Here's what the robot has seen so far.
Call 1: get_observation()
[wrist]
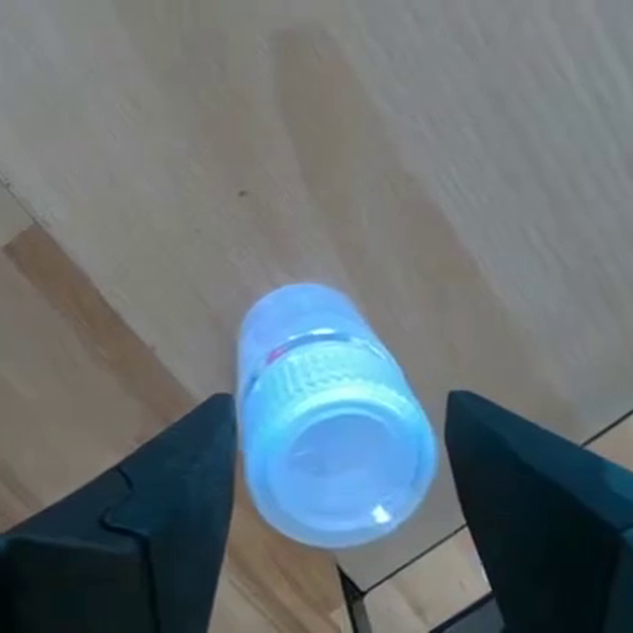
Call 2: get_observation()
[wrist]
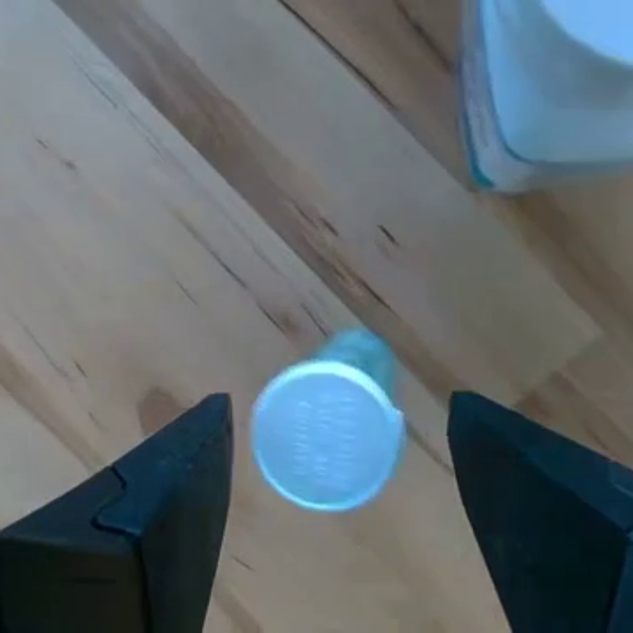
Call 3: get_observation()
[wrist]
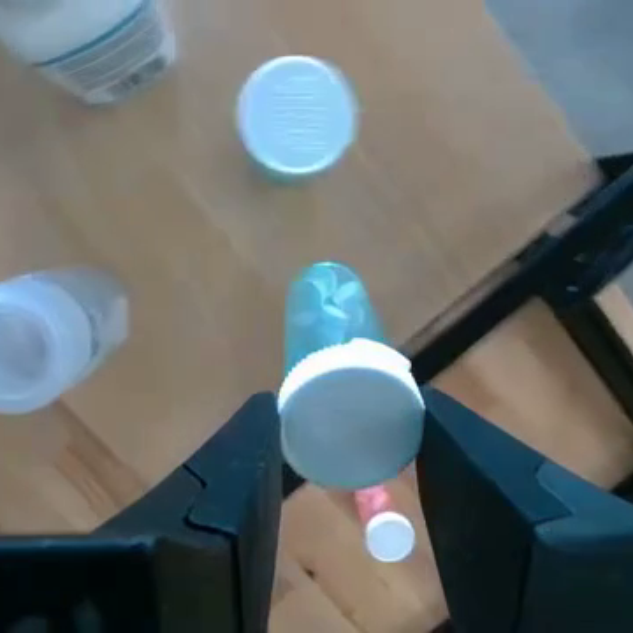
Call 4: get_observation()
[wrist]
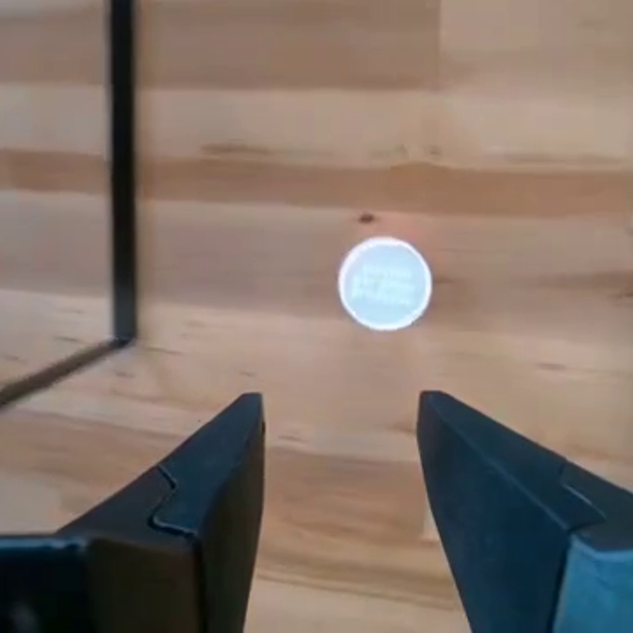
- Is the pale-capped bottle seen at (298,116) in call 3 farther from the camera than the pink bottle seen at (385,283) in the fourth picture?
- No.
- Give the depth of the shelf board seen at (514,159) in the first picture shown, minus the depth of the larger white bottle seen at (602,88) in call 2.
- 68 mm.
